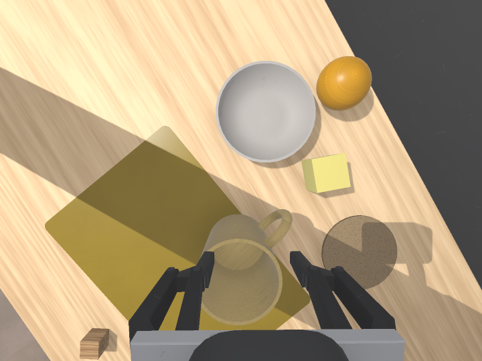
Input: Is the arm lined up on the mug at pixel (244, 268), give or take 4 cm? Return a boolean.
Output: false
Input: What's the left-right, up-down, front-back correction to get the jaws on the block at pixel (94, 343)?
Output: left: 18.4 cm, down: 14.9 cm, forward: 9.0 cm
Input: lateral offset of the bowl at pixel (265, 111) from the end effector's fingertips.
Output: right: 2.3 cm
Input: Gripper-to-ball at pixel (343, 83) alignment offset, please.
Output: right: 9.7 cm, up: 15.0 cm
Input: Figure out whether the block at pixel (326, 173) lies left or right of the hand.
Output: right
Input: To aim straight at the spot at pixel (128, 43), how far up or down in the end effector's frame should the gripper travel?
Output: up: 21.4 cm
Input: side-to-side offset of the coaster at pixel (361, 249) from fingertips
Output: right: 14.9 cm
